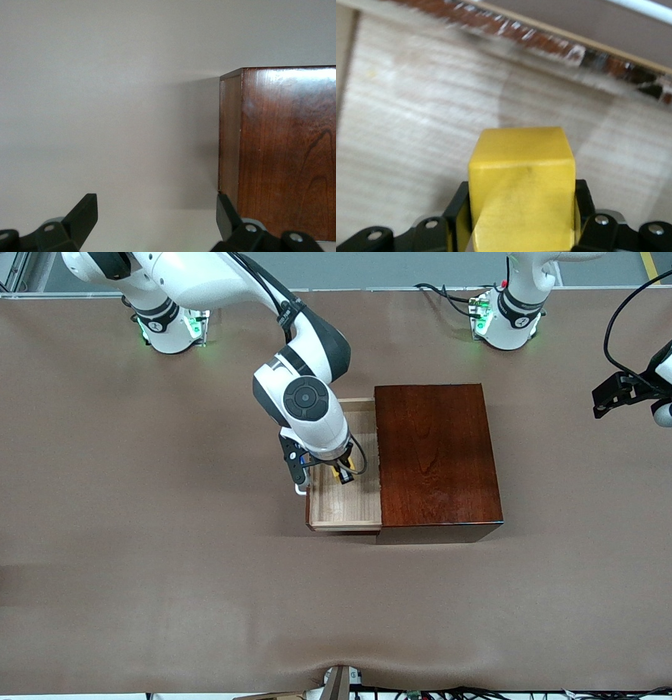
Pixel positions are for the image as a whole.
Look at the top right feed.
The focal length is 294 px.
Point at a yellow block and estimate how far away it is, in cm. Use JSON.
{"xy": [520, 188], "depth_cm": 13.5}
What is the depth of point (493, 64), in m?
0.191
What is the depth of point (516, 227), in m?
0.138
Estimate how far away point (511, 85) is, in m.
0.195
